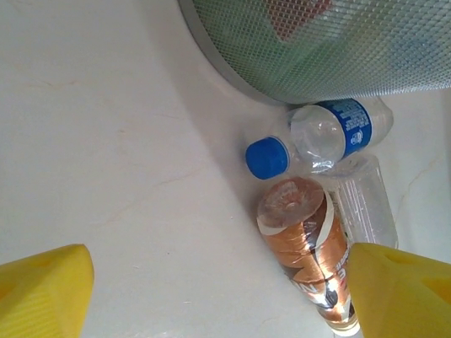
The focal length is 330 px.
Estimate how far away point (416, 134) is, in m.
0.47
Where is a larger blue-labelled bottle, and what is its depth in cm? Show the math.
Location: (317, 134)
Endpoints: (307, 105), (330, 167)
Span in pixels = sqrt((330 - 307)**2 + (167 - 105)**2) = 66 px
Real span ~ 5.5 cm
Depth = focal length * real span / span in pixels = 330 * 5.5 / 66 = 27.5 cm
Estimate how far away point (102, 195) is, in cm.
20.8
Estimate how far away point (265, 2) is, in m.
0.20
